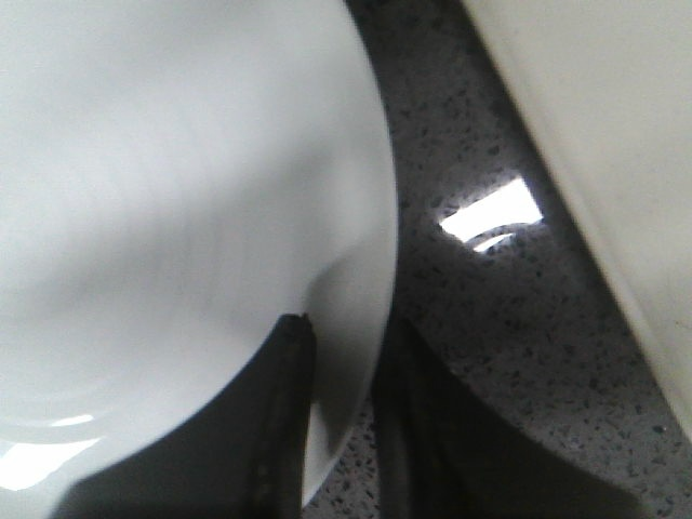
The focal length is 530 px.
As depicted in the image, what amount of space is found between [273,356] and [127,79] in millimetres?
71

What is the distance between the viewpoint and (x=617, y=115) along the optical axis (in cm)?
11.1

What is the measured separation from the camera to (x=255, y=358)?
3.85 inches

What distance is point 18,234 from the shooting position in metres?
0.130

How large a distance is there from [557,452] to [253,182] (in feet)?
0.319

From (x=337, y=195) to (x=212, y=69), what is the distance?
0.127 feet

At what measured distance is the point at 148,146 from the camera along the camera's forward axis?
123 millimetres

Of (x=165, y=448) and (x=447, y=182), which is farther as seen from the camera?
(x=447, y=182)

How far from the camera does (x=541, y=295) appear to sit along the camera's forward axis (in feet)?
0.402

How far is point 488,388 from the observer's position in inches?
5.03

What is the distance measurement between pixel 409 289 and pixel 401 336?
17 mm

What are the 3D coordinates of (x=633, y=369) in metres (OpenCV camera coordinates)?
(0.066, 0.031, 0.124)

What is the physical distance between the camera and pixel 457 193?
120 mm

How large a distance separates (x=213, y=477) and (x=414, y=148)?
3.18 inches

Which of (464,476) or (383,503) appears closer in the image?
(464,476)

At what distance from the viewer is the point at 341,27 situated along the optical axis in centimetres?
10.8

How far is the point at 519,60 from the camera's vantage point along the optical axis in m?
0.109

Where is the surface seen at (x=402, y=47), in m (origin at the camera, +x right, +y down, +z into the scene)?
(0.012, -0.041, 0.115)

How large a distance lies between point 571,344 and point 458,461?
0.226ft

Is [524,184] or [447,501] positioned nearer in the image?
[447,501]

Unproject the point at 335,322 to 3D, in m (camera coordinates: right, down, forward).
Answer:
(-0.003, 0.020, 0.120)
